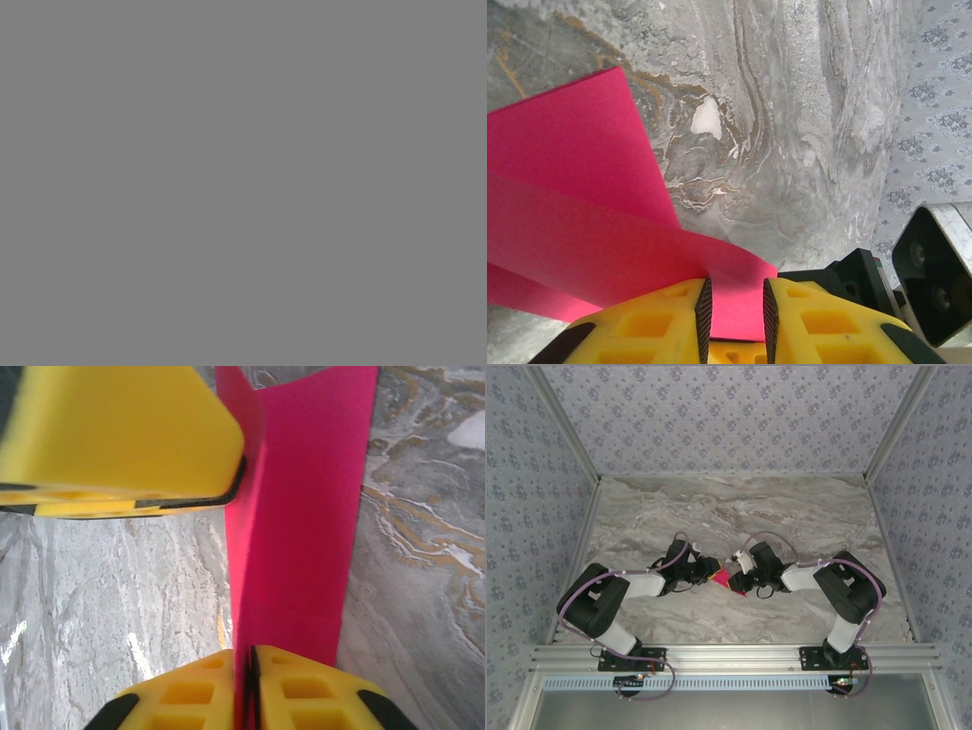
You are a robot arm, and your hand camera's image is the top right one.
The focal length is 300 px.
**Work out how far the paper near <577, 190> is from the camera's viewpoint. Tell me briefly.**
Measured from the camera, the paper near <577, 190> is 8.7 centimeters away.

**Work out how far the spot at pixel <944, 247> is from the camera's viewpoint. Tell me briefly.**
Measured from the camera, the spot at pixel <944, 247> is 10.1 centimeters away.

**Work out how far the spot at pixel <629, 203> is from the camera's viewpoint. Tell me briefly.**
Measured from the camera, the spot at pixel <629, 203> is 10.4 centimeters away.

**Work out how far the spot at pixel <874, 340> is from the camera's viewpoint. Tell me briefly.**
Measured from the camera, the spot at pixel <874, 340> is 5.7 centimeters away.

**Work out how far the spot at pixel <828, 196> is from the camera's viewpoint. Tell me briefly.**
Measured from the camera, the spot at pixel <828, 196> is 31.1 centimeters away.

